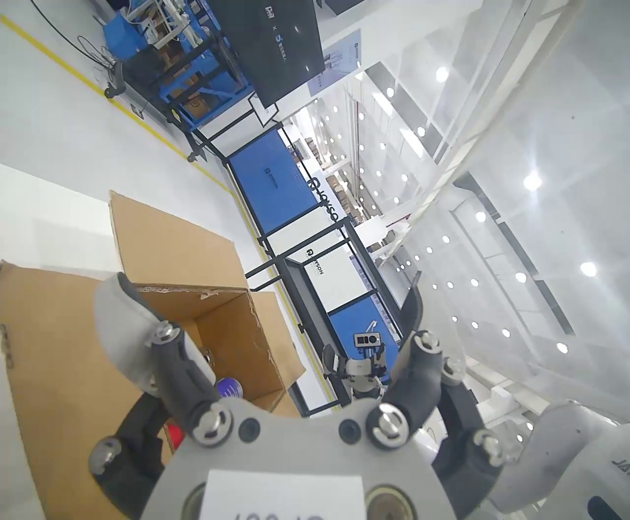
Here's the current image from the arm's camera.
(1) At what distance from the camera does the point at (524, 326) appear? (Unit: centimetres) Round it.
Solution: About 463 cm.
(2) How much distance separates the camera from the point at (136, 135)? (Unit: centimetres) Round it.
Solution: About 183 cm.
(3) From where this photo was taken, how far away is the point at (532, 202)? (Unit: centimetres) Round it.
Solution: About 385 cm.
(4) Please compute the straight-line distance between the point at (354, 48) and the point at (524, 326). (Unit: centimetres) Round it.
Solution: About 597 cm.
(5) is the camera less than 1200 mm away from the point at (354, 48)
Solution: No.
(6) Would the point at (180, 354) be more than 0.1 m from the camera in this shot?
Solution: No.
